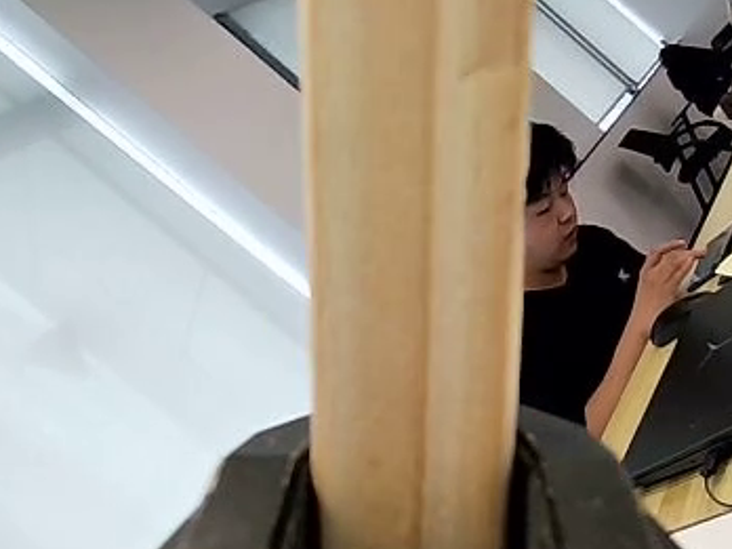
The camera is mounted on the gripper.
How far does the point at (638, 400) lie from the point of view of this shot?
0.800 m from the camera.
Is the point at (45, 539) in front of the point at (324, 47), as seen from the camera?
no
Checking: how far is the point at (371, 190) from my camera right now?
Somewhere near 0.070 m.
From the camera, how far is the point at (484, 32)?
I'd say 0.068 m.
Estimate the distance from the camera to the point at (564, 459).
That's 0.073 m.
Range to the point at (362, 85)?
The camera is 0.069 m from the point at (362, 85).
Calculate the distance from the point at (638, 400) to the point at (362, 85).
Best guess: 0.834 m.
